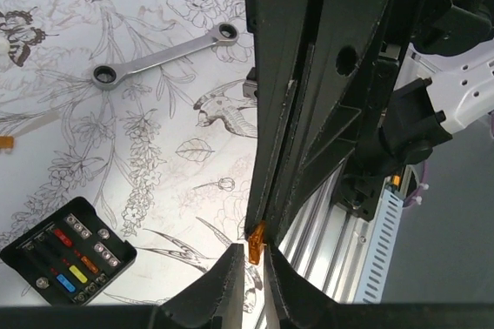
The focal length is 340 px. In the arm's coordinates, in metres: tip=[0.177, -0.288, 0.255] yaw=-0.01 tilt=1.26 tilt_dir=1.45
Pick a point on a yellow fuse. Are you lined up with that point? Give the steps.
Yellow fuse: at (74, 269)
Going straight down, the gripper lands at: (242, 251)
Gap right in the image ≈ -0.098 m
Gap up in the image ≈ 0.025 m (measured parallel to the ground, though from here the point appears below the landing spot)
Image right, in the arm's axes = (cos(yaw), sin(yaw)) = (cos(-0.01), sin(-0.01)) = (1.000, -0.010)
Image up, in the arm's axes = (-sin(yaw), cos(yaw)) = (0.010, 1.000)
Move = gap right × image right + gap up × image up = -0.098 × (1.000, -0.010) + 0.025 × (0.010, 1.000) = (-0.098, 0.026) m
Target = tip + move = (0.177, -0.288) + (-0.098, 0.026) = (0.079, -0.262) m
Length of the move = √((-0.098)² + 0.026²) = 0.101 m
Lined up (within 0.02 m)? 0.101 ≥ 0.02, so no
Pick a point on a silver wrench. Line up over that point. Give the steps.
Silver wrench: at (109, 76)
Going straight down, the gripper lands at: (242, 251)
Gap right in the image ≈ -0.105 m
Gap up in the image ≈ 0.275 m
Image right, in the arm's axes = (cos(yaw), sin(yaw)) = (cos(-0.01), sin(-0.01)) = (1.000, -0.010)
Image up, in the arm's axes = (-sin(yaw), cos(yaw)) = (0.010, 1.000)
Move = gap right × image right + gap up × image up = -0.105 × (1.000, -0.010) + 0.275 × (0.010, 1.000) = (-0.102, 0.276) m
Target = tip + move = (0.177, -0.288) + (-0.102, 0.276) = (0.075, -0.012) m
Length of the move = √((-0.102)² + 0.276²) = 0.294 m
Lined up before the move (within 0.02 m)? 0.294 ≥ 0.02, so no
